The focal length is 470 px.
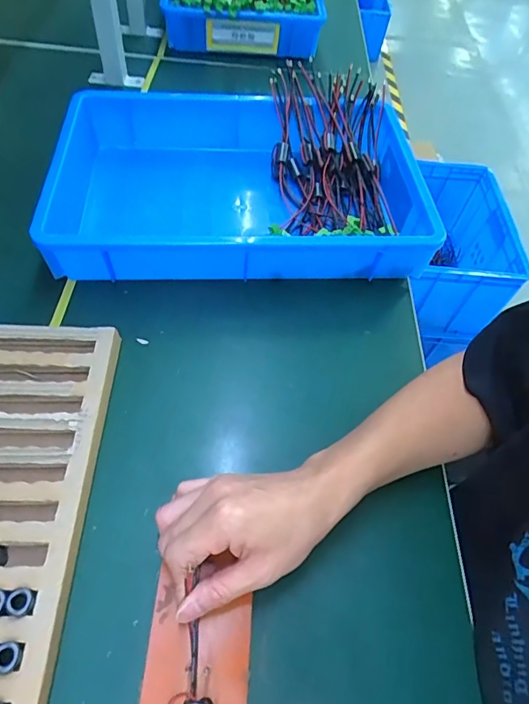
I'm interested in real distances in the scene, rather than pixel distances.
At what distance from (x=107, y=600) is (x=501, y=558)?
29.8 centimetres

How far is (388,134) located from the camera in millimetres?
578

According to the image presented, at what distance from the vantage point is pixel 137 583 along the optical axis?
1.194 ft

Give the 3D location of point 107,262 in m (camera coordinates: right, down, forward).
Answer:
(-0.161, -0.093, 0.477)

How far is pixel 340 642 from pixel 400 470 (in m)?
0.135

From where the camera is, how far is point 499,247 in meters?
1.058

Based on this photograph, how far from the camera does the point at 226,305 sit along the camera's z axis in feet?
1.692

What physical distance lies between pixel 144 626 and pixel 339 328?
332 millimetres

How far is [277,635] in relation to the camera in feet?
1.145

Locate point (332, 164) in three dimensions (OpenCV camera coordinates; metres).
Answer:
(0.088, -0.241, 0.589)

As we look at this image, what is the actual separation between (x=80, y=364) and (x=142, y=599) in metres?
0.210

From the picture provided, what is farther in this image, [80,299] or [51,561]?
[80,299]

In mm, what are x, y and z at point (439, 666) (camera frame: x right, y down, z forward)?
(128, 230, 348)

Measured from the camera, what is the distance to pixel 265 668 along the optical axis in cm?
33.7

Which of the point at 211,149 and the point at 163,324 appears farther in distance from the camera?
the point at 211,149

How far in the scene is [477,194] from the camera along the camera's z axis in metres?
1.100

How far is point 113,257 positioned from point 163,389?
14.6 centimetres

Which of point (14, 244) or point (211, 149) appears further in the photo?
point (211, 149)

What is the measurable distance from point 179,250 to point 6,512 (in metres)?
0.278

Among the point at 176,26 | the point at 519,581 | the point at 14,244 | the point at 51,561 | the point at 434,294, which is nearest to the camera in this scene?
the point at 519,581

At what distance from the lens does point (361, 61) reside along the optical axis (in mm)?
739

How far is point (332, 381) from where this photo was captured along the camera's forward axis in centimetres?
49.0

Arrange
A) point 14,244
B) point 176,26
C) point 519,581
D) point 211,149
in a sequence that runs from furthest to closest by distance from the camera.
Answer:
point 176,26 > point 211,149 > point 14,244 > point 519,581
